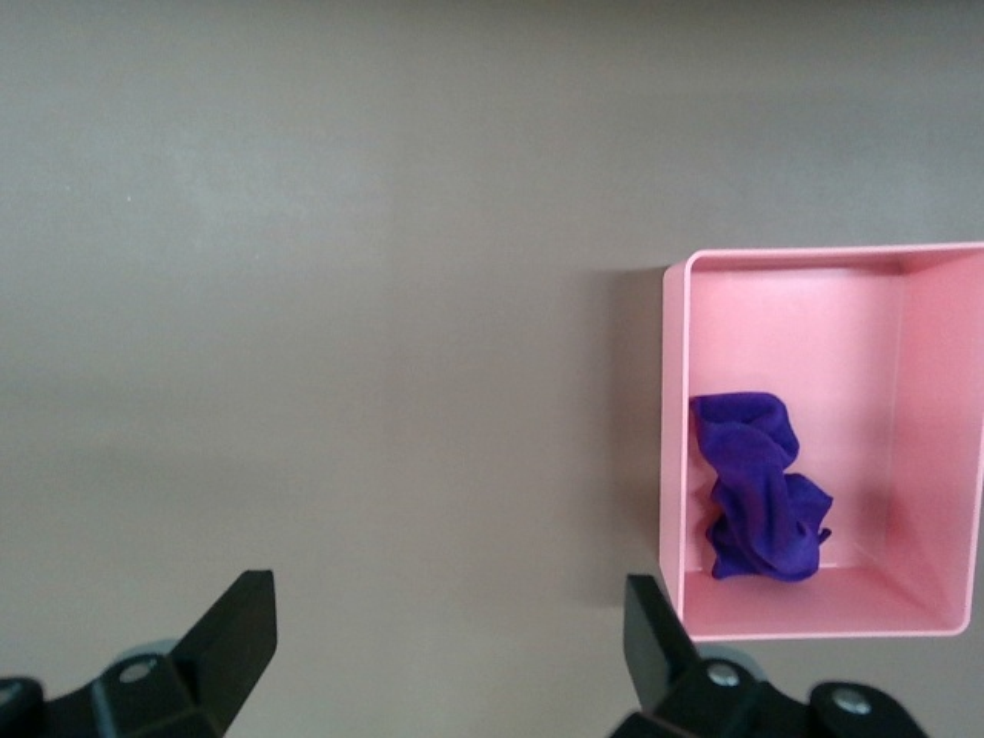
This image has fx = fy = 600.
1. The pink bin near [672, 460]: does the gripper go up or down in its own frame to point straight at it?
down
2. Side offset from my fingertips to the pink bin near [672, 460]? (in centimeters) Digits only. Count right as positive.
16.7
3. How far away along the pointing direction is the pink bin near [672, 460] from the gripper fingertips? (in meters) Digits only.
0.344
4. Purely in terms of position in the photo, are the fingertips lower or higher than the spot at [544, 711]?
higher
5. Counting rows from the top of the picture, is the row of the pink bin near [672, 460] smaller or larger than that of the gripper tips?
smaller
